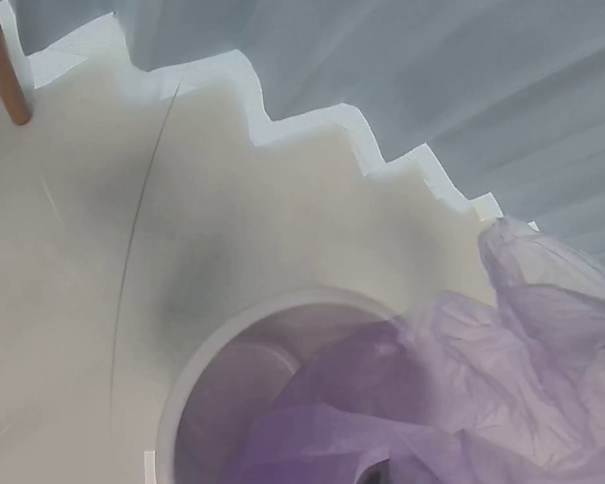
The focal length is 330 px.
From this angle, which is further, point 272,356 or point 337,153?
point 337,153

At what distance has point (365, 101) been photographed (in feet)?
1.67

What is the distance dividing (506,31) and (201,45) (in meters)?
0.38

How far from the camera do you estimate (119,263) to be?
0.36 meters

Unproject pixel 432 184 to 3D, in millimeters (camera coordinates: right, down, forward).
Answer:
(247, -119, 614)

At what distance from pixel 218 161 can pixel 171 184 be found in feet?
0.23

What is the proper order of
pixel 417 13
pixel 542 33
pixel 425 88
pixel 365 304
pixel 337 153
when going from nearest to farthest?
pixel 365 304 < pixel 542 33 < pixel 417 13 < pixel 425 88 < pixel 337 153

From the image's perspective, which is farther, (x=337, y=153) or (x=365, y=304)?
(x=337, y=153)

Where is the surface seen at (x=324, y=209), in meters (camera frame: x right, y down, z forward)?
(0.032, -0.049, 0.500)

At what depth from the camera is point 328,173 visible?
1.696 feet

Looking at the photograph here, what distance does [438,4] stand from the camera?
32.5 centimetres

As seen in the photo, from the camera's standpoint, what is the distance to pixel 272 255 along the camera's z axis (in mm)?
447

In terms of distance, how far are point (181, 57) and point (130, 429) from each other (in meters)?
0.46

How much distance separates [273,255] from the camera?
1.466 ft

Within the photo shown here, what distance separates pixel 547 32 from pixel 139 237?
0.51 meters

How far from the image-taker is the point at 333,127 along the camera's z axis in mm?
541

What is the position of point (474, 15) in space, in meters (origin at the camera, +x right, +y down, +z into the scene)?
(0.182, -0.278, 0.323)

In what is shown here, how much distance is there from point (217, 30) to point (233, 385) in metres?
0.44

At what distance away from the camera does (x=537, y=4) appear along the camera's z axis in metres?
0.27

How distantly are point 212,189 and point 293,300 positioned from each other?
0.27 meters

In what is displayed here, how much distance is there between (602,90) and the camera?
32.7 centimetres

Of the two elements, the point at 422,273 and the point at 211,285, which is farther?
the point at 422,273

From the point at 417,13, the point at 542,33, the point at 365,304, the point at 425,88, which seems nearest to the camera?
the point at 365,304
